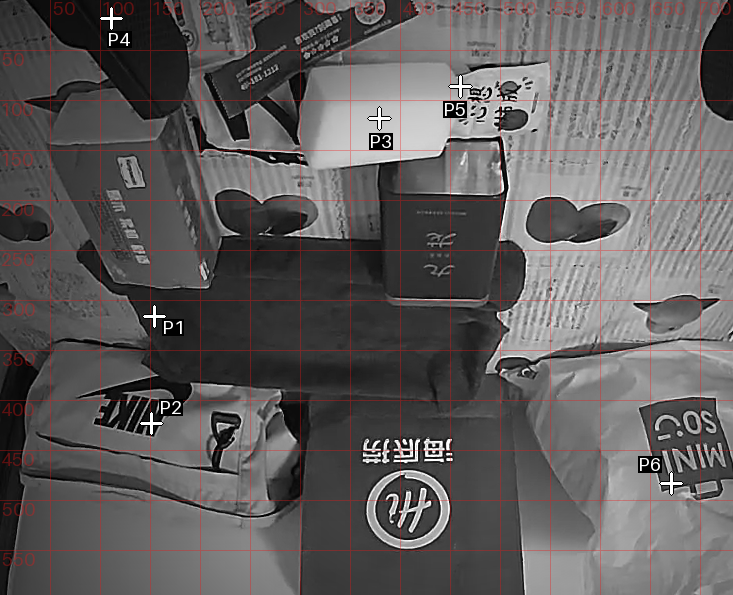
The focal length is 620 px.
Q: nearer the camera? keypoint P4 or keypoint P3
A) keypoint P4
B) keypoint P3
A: A
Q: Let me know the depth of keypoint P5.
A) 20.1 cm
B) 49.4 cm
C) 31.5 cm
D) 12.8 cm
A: C
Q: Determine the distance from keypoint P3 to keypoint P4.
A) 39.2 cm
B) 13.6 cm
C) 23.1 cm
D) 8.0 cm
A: C
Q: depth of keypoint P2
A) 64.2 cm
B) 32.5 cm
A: A
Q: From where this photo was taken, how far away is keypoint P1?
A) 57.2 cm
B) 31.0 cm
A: A
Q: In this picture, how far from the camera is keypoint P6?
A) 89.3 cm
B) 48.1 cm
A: B
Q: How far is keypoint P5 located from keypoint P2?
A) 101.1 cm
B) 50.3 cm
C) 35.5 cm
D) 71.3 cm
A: B
